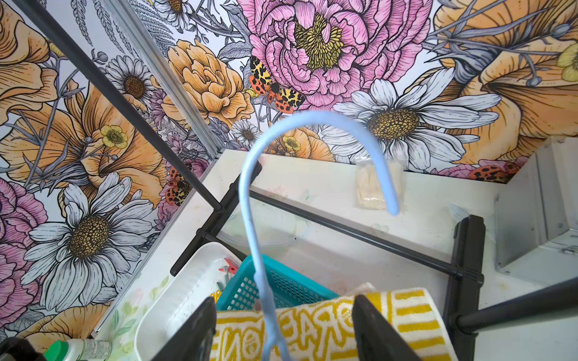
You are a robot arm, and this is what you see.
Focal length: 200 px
How much reach is still needed along the approach axis to get level with the basket at (296,291)?
A: 12.1 inches
B: 7.9 inches
C: 18.7 inches
B
Figure out whether the basket at (296,291) lies left or right of the hand.
A: right
B: left
A
